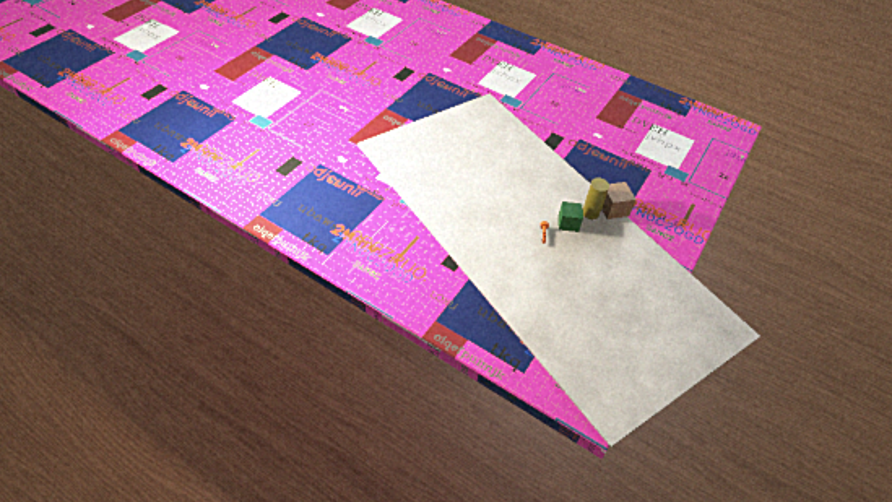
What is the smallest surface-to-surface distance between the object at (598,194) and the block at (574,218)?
About 0.4 in
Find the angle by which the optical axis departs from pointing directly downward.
About 39 degrees
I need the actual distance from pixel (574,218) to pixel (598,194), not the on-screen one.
About 2.2 in
